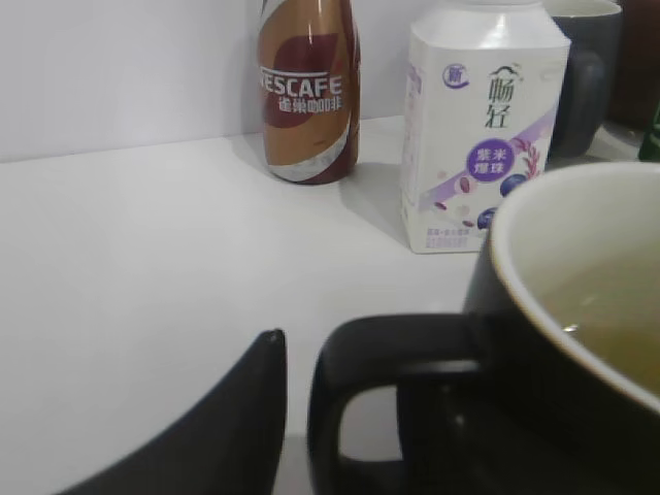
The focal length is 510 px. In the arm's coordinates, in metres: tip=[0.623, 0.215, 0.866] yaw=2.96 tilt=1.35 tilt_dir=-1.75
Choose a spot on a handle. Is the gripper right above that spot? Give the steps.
Handle: pixel (382, 382)
Where the gripper would land: (334, 474)
Error right in the picture ≈ 0.007 m
Error up in the picture ≈ -0.021 m (measured in the arm's xy plane; from this camera angle, the point appears above the landing spot)
Picture right, in the arm's axes = (cos(yaw), sin(yaw)) = (cos(2.96), sin(2.96)) = (-0.984, 0.181)
Picture up, in the arm's axes = (-sin(yaw), cos(yaw)) = (-0.181, -0.984)
Move = error right × picture right + error up × picture up = 0.007 × (-0.984, 0.181) + (-0.021) × (-0.181, -0.984) = (-0.003, 0.022) m
Goal = tip + move = (0.623, 0.215) + (-0.003, 0.022) = (0.620, 0.237) m
Distance to move = √((-0.003)² + 0.022²) = 0.022 m
Lined up (within 0.02 m)? 0.022 ≥ 0.02, so no
